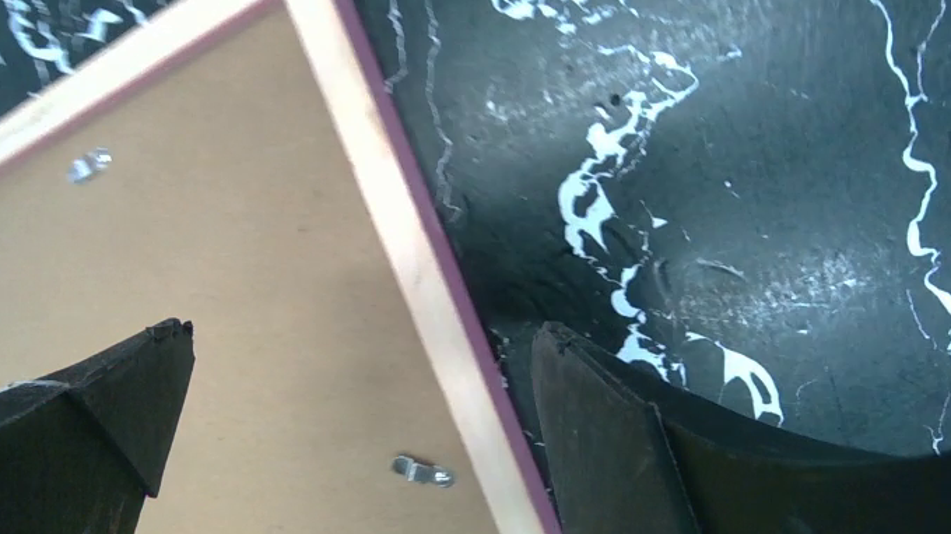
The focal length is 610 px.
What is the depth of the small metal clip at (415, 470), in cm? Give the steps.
True span ≈ 2.3 cm
Edge pixels: (394, 464), (453, 483)
Span in the image = √((453 − 394)² + (483 − 464)²) = 62 px
Distance from the camera = focal length × true span / span in the image = 610 × 2.3 / 62 = 22.6 cm
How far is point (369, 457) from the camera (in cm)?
23.2
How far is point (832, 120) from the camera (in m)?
0.170
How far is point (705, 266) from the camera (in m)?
0.188
